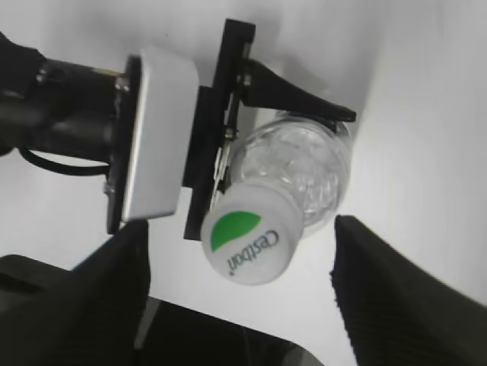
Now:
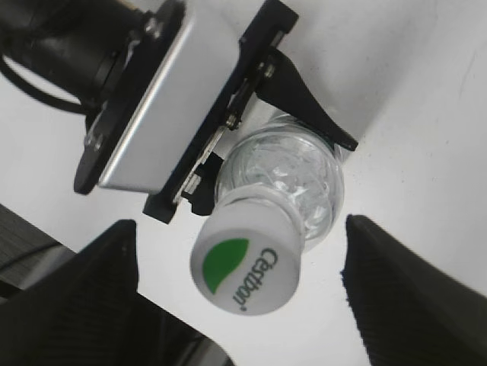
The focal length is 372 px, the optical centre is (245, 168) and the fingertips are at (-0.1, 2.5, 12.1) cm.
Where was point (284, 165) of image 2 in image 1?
[280, 156]
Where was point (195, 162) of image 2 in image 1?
[214, 179]
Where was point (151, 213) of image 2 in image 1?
[190, 237]
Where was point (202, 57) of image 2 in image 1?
[169, 88]
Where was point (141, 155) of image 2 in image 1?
[149, 185]
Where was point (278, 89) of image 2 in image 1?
[261, 92]
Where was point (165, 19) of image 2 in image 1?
[128, 74]
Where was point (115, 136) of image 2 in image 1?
[122, 177]
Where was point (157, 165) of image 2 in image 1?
[166, 188]
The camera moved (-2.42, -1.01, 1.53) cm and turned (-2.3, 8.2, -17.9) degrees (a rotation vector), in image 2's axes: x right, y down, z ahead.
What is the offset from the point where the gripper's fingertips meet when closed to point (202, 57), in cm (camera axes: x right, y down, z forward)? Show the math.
Match in image 1: (169, 88)
Lens distortion: small
Without the rotation = (169, 88) rotated by (2.3, -8.2, 17.9) degrees = (144, 40)
Shift in x = 144 - 202 = -58 px
Pixels from centre = 144 - 245 = -101 px
Depth = (focal length * move right - pixels from centre * move ahead) / shift = (372 * (-2.42) - (-101) * 1.53) / (-58) = (-900.24 - (-154.53)) / (-58) = -745.71 / (-58) = 12.9 cm
Right of the camera = (x - centre x) * depth / focal length = (202 - 245) * 12.9 / 372 = -1.5 cm
Down from the camera = (y - centre y) * depth / focal length = (57 - 168) * 12.9 / 372 = -3.8 cm
Offset = (right, down, depth) - fingertips = (-1.5, -3.8, 12.9) - (-0.1, 2.5, 12.1) = (-1.4, -6.3, 0.8) cm
Would the fingertips close on that exact spot? no
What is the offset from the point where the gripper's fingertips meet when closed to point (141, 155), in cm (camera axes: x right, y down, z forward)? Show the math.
Match in image 1: (149, 185)
Lens distortion: small
Without the rotation = (149, 185) rotated by (2.3, -8.2, 17.9) degrees = (92, 130)
Shift in x = 92 - 141 = -49 px
Pixels from centre = 92 - 245 = -153 px
Depth = (focal length * move right - pixels from centre * move ahead) / shift = (372 * (-2.42) - (-153) * 1.53) / (-49) = (-900.24 - (-234.09)) / (-49) = -666.15 / (-49) = 13.6 cm
Right of the camera = (x - centre x) * depth / focal length = (141 - 245) * 13.6 / 372 = -3.8 cm
Down from the camera = (y - centre y) * depth / focal length = (155 - 168) * 13.6 / 372 = -0.5 cm
Offset = (right, down, depth) - fingertips = (-3.8, -0.5, 13.6) - (-0.1, 2.5, 12.1) = (-3.7, -3.0, 1.5) cm
Would the fingertips close on that exact spot? no
